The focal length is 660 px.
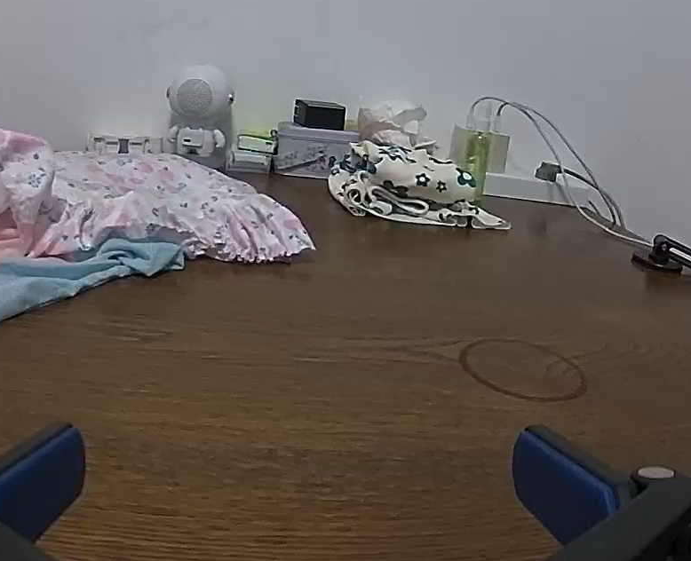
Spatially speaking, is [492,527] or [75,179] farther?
[75,179]

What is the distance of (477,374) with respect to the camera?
377 millimetres

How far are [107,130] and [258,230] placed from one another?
1.534 feet

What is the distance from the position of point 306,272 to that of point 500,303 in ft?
0.49

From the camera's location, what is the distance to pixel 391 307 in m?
0.46

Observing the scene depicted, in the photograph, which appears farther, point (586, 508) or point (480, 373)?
point (480, 373)

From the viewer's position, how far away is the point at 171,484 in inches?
9.83

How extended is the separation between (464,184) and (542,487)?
611mm

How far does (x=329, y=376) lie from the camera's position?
0.35 m

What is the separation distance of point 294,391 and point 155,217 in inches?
7.49

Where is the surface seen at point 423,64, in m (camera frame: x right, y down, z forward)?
(0.110, -0.298, 0.879)

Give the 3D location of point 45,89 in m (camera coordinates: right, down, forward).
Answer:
(-0.415, -0.266, 0.828)

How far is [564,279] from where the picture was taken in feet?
1.88

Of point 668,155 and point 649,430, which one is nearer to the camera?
point 649,430

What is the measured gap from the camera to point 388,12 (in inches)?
33.51

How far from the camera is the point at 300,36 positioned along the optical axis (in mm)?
852

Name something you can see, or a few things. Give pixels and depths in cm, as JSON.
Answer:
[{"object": "crumpled pink garment", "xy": [53, 219], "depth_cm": 45.8}]

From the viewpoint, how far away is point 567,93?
0.91 m
